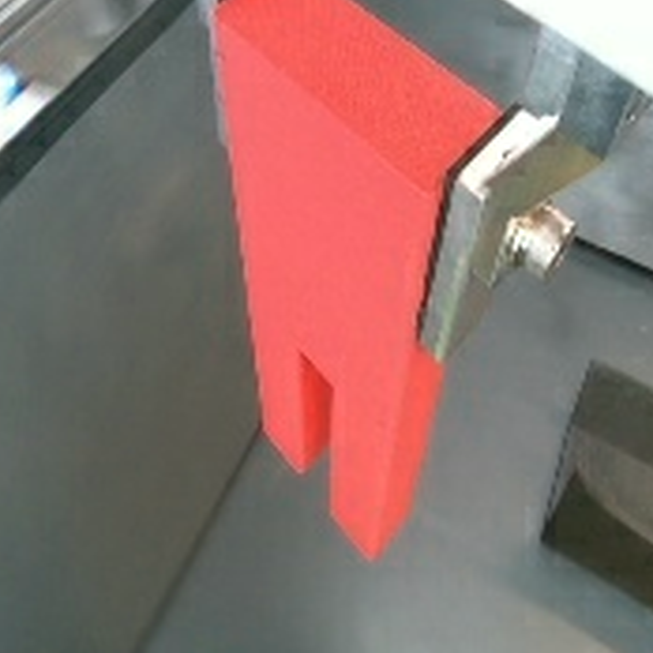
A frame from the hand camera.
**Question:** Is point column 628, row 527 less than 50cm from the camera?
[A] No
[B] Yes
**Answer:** B

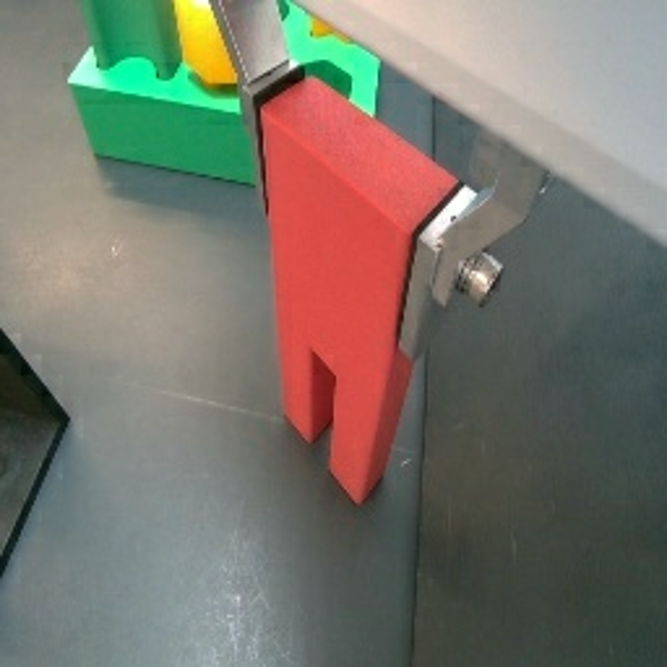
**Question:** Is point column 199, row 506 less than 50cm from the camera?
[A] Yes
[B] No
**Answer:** A

